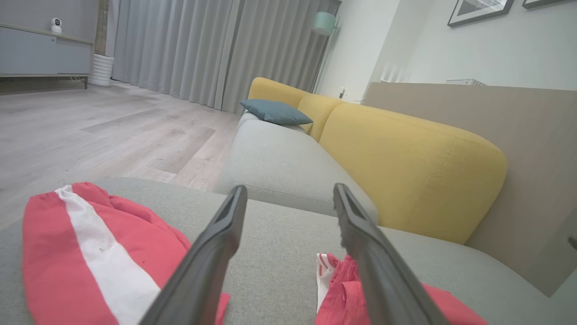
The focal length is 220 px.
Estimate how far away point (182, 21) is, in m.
3.088
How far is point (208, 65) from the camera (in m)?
3.328
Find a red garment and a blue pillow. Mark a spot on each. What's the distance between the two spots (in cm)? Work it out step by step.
Red garment: pixel (333, 289), depth ~ 27.1 cm
Blue pillow: pixel (275, 112), depth ~ 172.5 cm
Difference across the image ~ 63.7 cm
Depth difference = 172.5 - 27.1 = 145.4 cm
Straight-line distance = sqrt(difference across the image**2 + depth difference**2) = sqrt(63.7**2 + 145.4**2) = 158.7 cm
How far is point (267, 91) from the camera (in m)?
2.800
